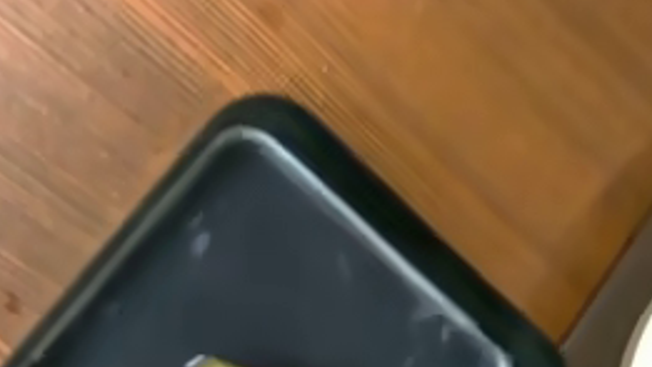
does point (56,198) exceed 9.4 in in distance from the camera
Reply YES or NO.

YES

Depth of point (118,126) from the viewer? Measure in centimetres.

Around 31.5 cm

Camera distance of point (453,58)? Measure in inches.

Around 14.2 in

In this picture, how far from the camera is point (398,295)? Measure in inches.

Around 13.4 in

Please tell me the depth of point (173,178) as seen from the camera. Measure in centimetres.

Around 31.7 cm

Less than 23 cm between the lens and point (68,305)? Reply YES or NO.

NO

